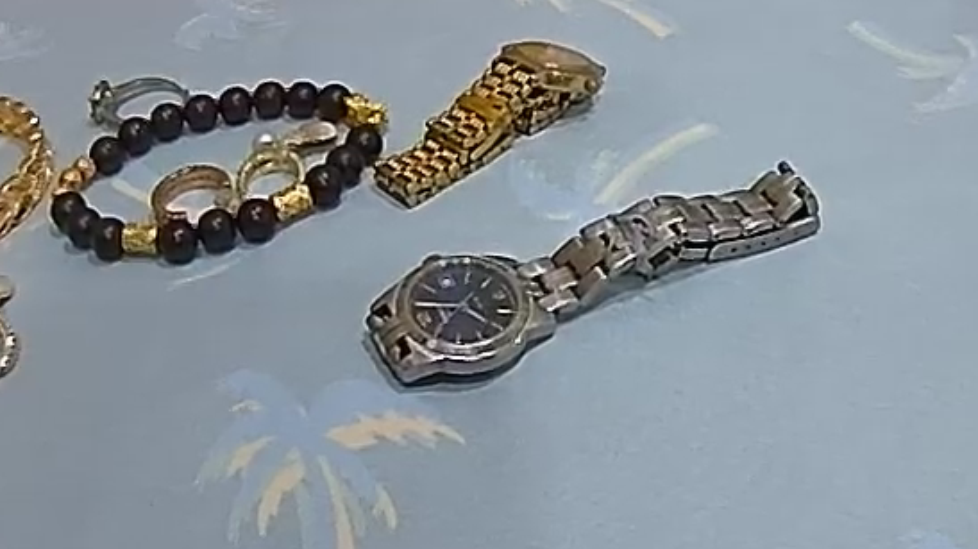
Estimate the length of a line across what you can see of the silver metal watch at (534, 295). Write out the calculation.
Real size: about 8.7 cm
Edge pixels: (371, 340), (820, 219)
Apparent size = sqrt((820 - 371)^2 + (340 - 219)^2) = 465 px
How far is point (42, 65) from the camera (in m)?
0.256
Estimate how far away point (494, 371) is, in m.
0.186
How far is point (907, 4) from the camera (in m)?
0.282
